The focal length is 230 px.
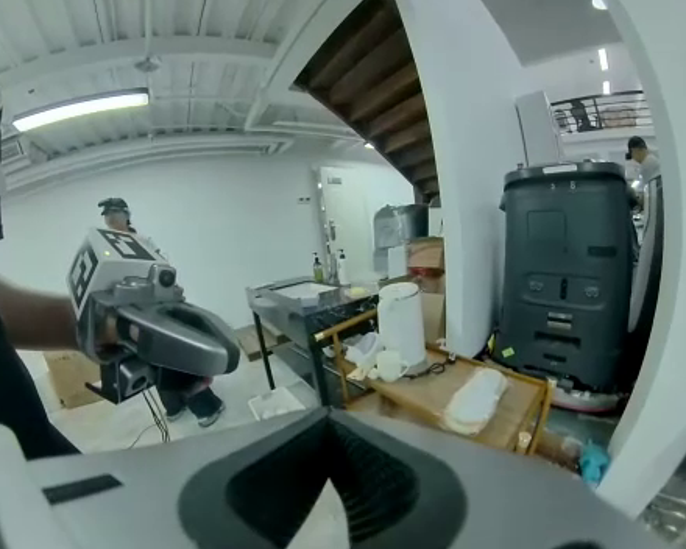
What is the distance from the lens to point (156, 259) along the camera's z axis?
21.7 centimetres

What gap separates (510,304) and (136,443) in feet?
7.890

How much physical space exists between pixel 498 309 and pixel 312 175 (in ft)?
10.565

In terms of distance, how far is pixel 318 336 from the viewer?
826 mm

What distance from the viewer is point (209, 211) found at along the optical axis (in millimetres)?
2784

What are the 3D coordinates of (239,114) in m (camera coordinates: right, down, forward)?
(-1.204, -1.929, 2.414)

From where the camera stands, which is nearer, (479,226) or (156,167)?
(479,226)

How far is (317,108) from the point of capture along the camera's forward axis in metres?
2.440

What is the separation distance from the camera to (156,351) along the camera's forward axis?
145mm

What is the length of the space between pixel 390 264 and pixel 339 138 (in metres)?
2.394

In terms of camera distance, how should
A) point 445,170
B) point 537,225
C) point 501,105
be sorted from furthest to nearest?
1. point 501,105
2. point 445,170
3. point 537,225

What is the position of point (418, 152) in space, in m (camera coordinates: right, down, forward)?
(0.877, -1.434, 2.558)

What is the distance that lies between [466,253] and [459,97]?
791 mm

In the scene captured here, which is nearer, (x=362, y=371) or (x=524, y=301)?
(x=362, y=371)

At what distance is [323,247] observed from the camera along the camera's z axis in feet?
12.125

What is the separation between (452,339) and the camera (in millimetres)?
1102

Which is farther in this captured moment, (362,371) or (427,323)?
(427,323)

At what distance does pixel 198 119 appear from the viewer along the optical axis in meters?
2.360

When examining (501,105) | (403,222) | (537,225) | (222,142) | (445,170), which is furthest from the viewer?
(222,142)

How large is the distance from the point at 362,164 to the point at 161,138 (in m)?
3.113

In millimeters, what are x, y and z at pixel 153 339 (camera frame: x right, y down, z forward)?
(-144, 46, 145)

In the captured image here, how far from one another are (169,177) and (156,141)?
0.524 metres

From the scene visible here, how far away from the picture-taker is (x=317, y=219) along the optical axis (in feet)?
11.934
